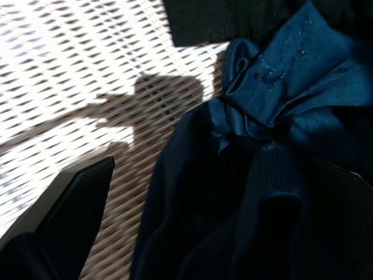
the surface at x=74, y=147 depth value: 135 mm.
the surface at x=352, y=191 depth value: 77 mm.
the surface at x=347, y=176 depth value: 79 mm.
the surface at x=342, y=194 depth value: 81 mm.
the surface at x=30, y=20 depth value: 132 mm.
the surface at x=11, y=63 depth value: 130 mm.
